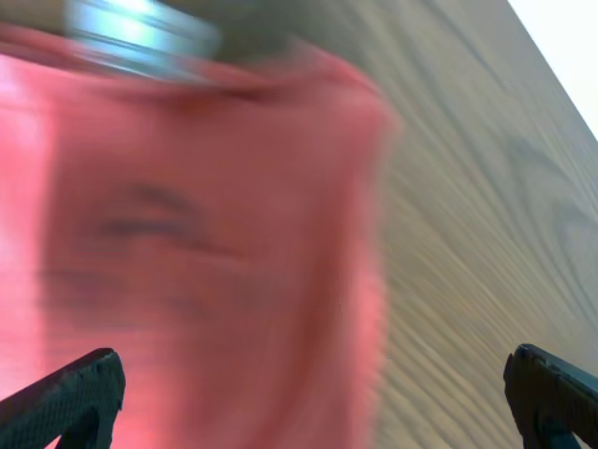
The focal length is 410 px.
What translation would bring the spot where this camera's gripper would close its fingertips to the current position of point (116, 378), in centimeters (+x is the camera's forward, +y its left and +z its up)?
(0.0, 4.5, -0.2)

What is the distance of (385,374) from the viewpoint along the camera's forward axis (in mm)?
290

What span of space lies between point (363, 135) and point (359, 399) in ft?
0.60

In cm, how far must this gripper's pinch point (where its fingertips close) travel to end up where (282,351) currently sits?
16.4

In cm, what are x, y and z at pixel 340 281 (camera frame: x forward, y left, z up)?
(27.1, -2.8, -3.8)

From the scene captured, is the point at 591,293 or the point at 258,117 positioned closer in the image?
the point at 258,117

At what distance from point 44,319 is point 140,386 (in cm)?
5.8

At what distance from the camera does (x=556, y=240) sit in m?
0.38

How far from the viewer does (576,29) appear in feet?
1.04

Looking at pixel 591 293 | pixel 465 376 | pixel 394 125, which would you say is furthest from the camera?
pixel 591 293

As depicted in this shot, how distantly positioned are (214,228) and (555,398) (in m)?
0.19

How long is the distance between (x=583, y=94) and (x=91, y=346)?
17.12 inches

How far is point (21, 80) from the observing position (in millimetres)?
192

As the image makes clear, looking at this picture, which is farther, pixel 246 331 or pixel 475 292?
pixel 475 292

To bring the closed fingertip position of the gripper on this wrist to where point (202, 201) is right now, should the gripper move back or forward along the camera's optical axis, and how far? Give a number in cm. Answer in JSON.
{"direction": "forward", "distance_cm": 13.5}

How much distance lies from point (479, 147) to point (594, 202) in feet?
0.61

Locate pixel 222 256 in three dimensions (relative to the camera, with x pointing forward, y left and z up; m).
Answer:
(0.235, 0.044, -0.018)

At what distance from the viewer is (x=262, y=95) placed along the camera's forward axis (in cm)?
24.6

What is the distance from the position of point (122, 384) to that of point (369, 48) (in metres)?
0.26

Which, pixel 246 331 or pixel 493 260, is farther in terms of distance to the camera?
pixel 493 260

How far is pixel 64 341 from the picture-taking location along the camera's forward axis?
0.655 ft

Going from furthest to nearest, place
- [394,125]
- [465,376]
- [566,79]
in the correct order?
[566,79], [465,376], [394,125]

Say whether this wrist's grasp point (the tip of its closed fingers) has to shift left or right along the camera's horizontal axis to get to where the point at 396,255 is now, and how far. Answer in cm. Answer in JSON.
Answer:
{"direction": "right", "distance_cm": 6.9}

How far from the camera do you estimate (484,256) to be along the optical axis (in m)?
0.34

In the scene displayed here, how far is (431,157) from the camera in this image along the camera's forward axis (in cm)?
30.9

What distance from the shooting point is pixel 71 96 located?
0.660 feet

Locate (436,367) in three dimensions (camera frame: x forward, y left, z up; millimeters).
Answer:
(313, -109, -112)
